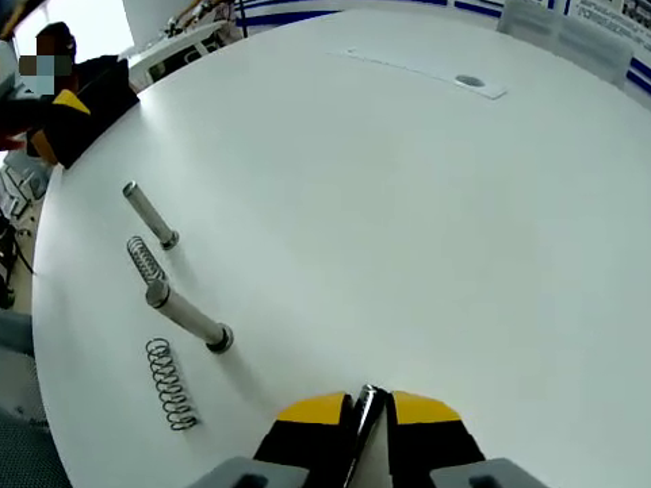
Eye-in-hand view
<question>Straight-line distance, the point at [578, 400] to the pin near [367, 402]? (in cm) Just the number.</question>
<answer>11.6</answer>
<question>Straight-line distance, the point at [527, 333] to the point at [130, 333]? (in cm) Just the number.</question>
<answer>24.4</answer>
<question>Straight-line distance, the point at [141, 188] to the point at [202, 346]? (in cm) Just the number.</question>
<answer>20.2</answer>
